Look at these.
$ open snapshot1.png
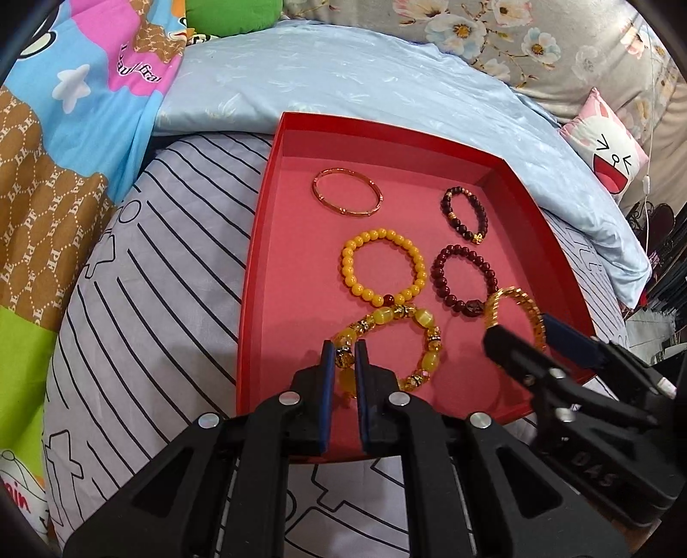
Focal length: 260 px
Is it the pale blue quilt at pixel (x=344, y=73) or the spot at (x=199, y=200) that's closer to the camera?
That would be the spot at (x=199, y=200).
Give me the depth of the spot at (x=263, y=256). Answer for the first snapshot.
Roughly 15.5 cm.
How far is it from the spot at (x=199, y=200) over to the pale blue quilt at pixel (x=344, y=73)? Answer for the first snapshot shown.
About 29.8 cm.
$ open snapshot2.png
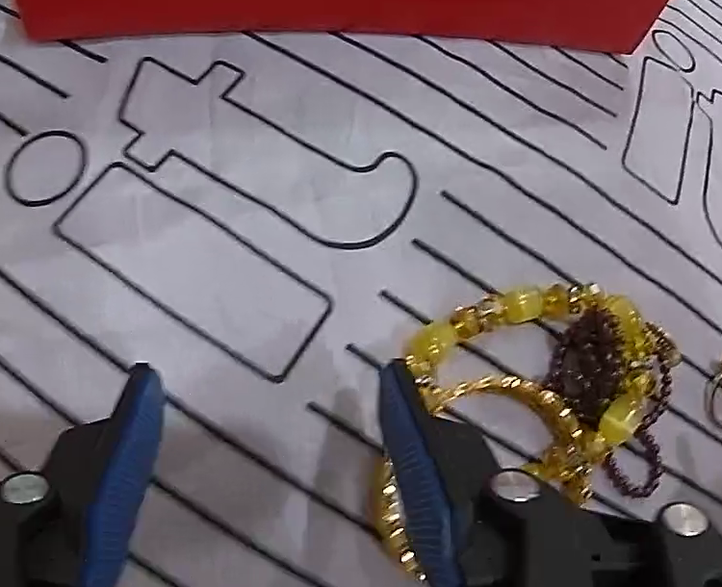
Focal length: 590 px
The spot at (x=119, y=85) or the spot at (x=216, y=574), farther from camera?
Farther: the spot at (x=119, y=85)
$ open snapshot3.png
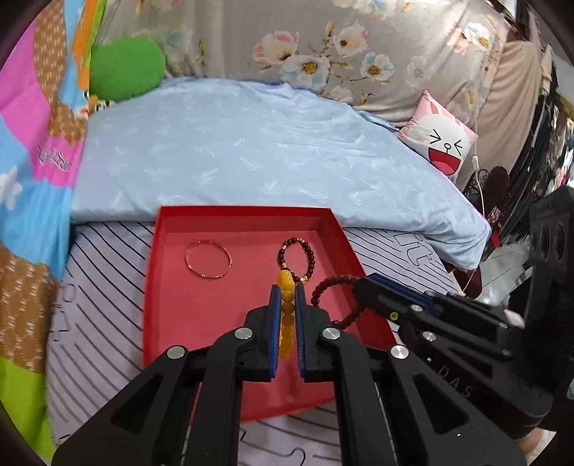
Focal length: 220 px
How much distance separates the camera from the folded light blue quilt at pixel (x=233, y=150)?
39.6 cm from the camera.
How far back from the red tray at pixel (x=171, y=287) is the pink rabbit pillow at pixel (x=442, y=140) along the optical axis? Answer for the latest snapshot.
The pink rabbit pillow at pixel (x=442, y=140) is farther by 56.2 cm.
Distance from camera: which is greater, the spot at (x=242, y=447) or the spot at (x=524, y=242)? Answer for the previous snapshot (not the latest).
My answer is the spot at (x=524, y=242).
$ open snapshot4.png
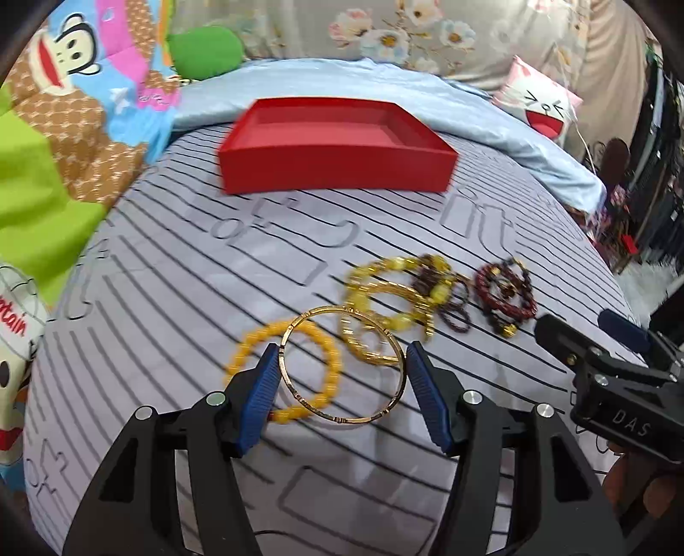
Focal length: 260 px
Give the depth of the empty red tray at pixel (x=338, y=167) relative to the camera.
Depth: 23.2 cm.
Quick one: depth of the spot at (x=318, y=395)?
I'd say 13.0 cm.
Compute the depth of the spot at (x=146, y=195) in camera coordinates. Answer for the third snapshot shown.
Approximately 25.9 cm.
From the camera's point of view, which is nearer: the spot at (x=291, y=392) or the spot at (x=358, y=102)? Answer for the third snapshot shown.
The spot at (x=291, y=392), it seems.
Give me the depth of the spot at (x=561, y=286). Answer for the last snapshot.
19.9 cm from the camera.
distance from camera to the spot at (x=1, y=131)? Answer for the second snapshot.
About 15.2 cm.
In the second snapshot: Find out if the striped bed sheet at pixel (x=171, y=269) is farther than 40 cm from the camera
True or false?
False
